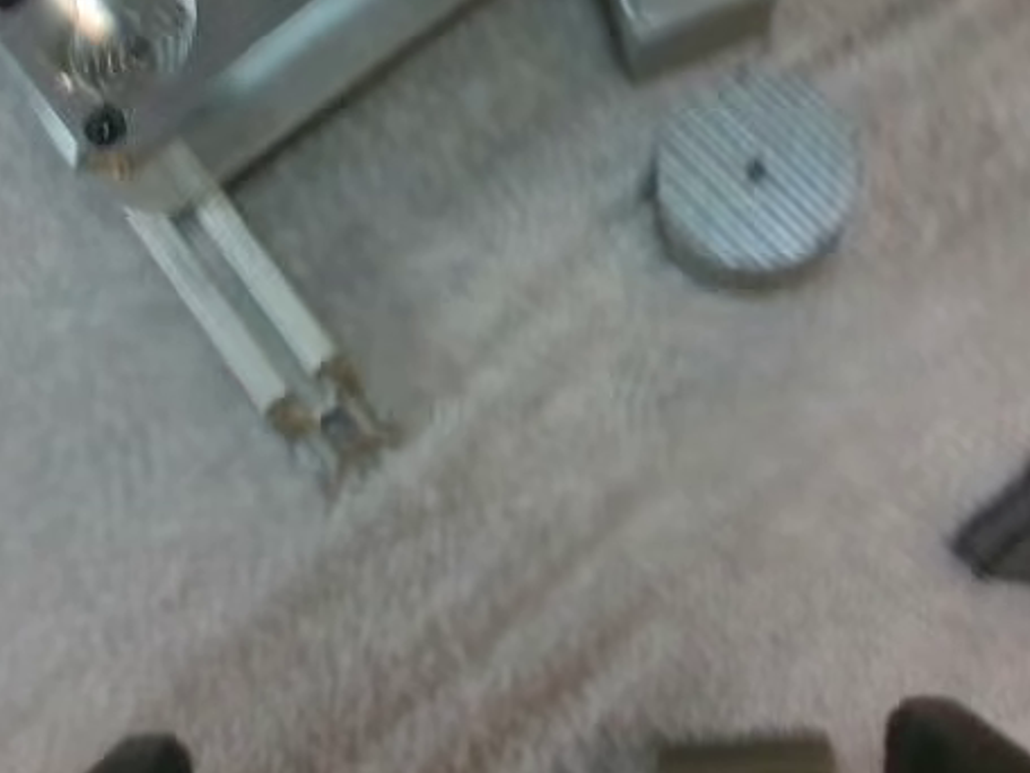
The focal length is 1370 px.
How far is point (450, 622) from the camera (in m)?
0.359
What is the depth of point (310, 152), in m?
0.390
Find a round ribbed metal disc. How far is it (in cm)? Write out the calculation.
Pixel: (760, 170)
Endpoints: (757, 75), (757, 283)
Apparent span = 283 - 75 = 208 px
True span ~ 5.4 cm
Depth = focal length * true span / apparent span = 1370 * 5.4 / 208 = 35.6 cm
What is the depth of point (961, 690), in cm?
34.2
